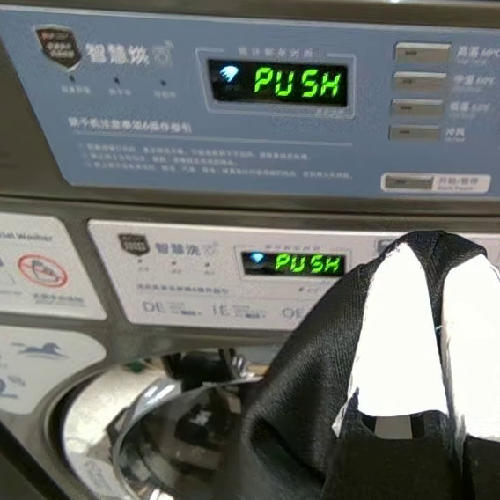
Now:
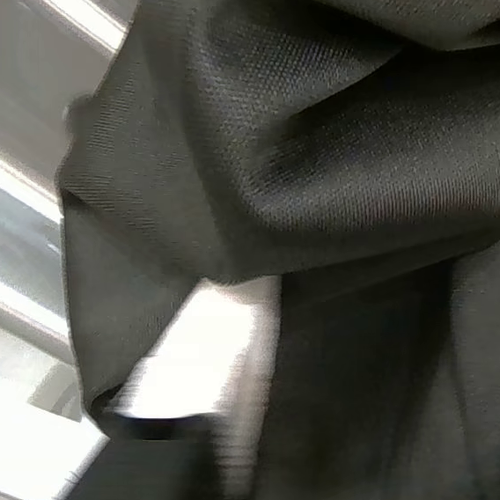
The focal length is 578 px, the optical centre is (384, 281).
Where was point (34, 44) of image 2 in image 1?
out of view
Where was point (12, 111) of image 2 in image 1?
out of view
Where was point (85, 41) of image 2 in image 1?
out of view
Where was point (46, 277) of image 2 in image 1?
out of view
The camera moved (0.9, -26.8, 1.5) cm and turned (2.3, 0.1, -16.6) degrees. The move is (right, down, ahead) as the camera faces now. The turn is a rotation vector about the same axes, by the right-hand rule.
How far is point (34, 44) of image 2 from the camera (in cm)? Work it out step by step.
In image 1: out of view, so can't triangulate
Depth by eye ≈ 12.2 cm
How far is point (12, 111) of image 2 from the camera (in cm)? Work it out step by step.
In image 1: out of view, so can't triangulate
Depth by eye ≈ 13.4 cm
